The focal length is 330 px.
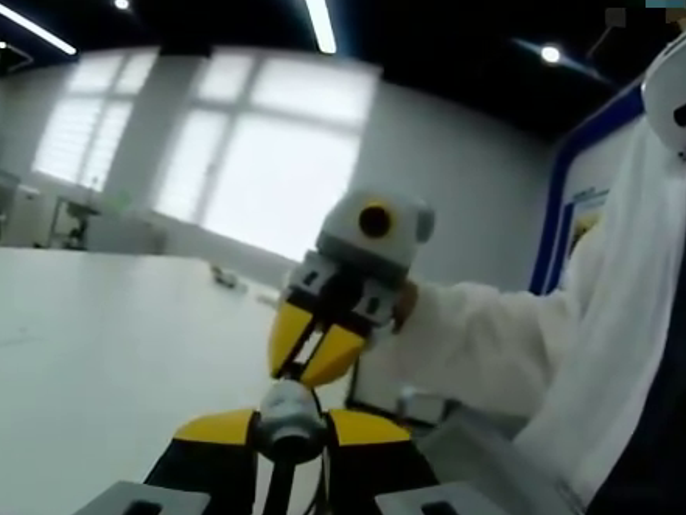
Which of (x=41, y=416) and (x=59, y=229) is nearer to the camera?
(x=41, y=416)

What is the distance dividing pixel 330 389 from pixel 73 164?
3590 millimetres

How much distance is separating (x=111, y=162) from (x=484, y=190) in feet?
11.120

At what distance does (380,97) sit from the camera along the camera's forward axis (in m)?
2.461

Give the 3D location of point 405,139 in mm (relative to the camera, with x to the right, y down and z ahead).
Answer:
(510, -920, 2454)

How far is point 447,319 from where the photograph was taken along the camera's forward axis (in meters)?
0.324

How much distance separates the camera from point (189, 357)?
664 mm

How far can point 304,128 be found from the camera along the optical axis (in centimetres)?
248.8

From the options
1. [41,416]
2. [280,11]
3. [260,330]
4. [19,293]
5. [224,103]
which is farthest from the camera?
[224,103]

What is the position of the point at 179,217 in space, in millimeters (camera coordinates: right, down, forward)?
(-1367, -351, 2526)

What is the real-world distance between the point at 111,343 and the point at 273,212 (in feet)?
6.655

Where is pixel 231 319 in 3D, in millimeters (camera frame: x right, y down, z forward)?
(-382, 216, 1075)

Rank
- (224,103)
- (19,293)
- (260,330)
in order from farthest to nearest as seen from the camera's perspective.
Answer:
1. (224,103)
2. (260,330)
3. (19,293)

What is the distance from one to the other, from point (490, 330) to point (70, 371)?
0.618 meters

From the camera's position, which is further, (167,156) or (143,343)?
(167,156)

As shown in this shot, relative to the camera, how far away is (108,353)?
501 mm

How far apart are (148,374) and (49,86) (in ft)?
15.410

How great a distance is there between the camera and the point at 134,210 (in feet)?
8.292

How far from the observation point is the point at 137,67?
2534 mm

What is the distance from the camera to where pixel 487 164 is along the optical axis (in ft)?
7.958

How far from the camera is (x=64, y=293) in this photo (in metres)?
0.640

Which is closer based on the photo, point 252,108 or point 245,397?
point 245,397

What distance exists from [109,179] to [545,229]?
152.60 inches
